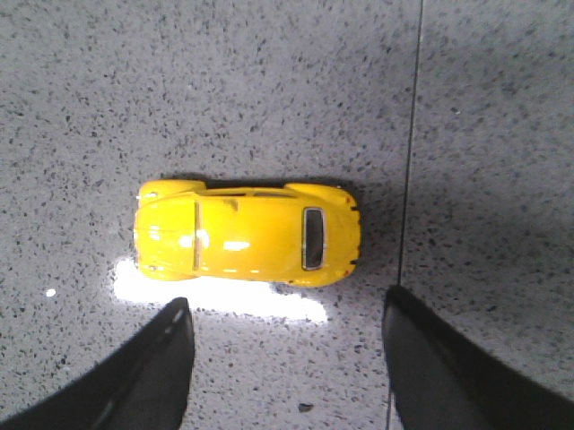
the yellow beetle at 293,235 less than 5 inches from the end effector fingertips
yes
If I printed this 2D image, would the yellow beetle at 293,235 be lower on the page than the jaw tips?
no
